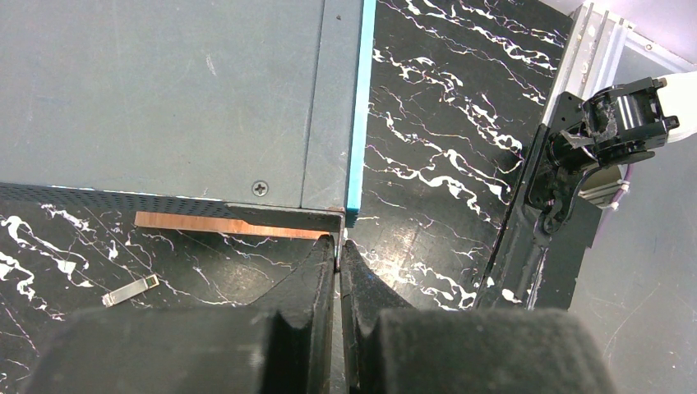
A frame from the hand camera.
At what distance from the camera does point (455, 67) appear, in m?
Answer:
0.53
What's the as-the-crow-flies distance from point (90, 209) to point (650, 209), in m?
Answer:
0.76
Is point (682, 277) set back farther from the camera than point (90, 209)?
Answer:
yes
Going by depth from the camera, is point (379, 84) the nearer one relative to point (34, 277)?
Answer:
no
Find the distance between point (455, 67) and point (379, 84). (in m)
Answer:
0.13
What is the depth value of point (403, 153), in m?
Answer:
0.48
